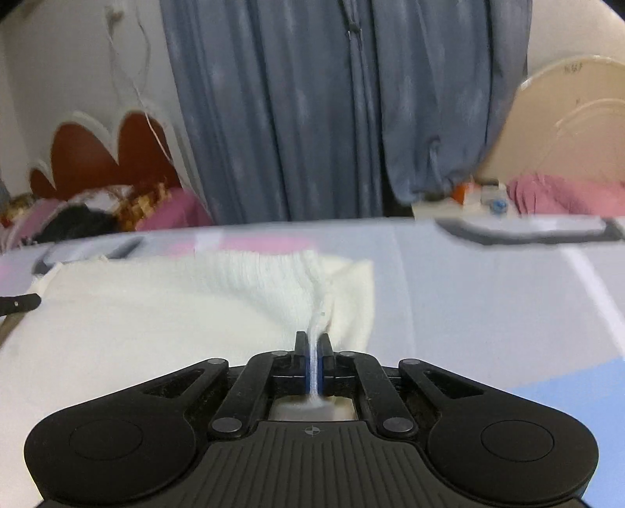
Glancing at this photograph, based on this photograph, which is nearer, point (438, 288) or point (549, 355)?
point (549, 355)

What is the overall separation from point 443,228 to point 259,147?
3.147 ft

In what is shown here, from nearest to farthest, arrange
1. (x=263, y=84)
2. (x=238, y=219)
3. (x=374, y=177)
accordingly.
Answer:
1. (x=263, y=84)
2. (x=374, y=177)
3. (x=238, y=219)

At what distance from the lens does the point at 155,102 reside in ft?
3.292

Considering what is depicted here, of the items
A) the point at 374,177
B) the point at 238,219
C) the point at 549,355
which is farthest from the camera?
the point at 238,219

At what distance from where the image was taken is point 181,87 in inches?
35.37

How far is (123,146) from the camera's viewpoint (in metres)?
1.098

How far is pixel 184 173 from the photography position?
118.6 centimetres

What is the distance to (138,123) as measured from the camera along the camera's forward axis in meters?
1.030

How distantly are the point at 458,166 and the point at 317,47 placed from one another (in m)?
0.665

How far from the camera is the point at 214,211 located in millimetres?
1244

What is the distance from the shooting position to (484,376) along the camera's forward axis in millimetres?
130

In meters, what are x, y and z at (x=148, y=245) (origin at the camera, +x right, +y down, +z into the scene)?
(-0.185, -0.028, 0.288)

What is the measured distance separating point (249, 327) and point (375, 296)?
0.273 feet

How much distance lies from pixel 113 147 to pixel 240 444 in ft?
5.172

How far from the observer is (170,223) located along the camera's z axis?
1063 mm

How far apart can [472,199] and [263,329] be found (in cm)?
105.8

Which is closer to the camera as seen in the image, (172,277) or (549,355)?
(549,355)

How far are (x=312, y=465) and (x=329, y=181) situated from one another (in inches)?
45.61

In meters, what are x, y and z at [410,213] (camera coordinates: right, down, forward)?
(0.366, -0.211, 1.029)

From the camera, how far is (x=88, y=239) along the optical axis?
33.5 cm

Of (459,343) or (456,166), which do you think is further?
(456,166)

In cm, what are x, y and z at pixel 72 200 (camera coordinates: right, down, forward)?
(-113.8, -33.2, 99.2)
